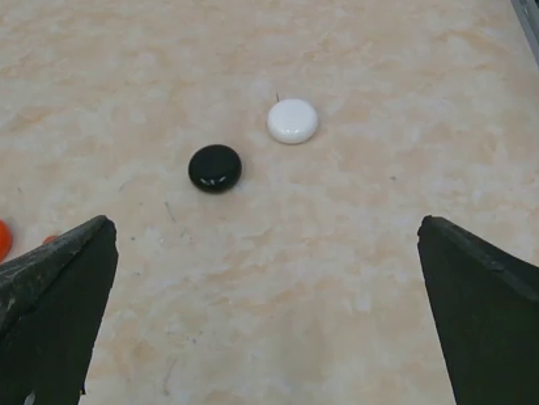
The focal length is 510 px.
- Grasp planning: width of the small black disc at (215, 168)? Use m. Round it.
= 0.05
